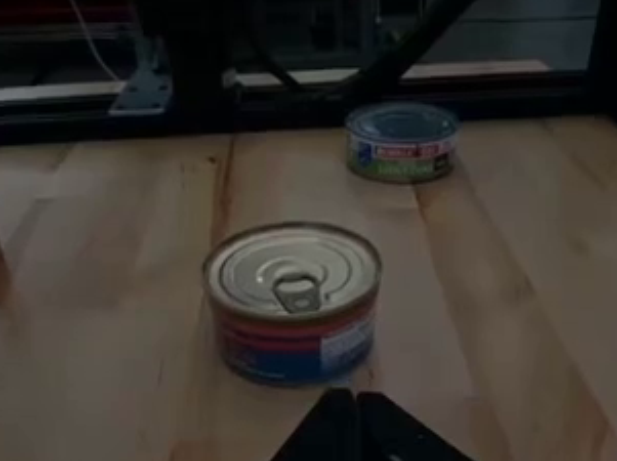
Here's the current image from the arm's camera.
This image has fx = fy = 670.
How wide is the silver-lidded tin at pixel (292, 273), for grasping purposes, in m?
0.073 m

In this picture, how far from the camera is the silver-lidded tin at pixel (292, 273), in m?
0.309 m

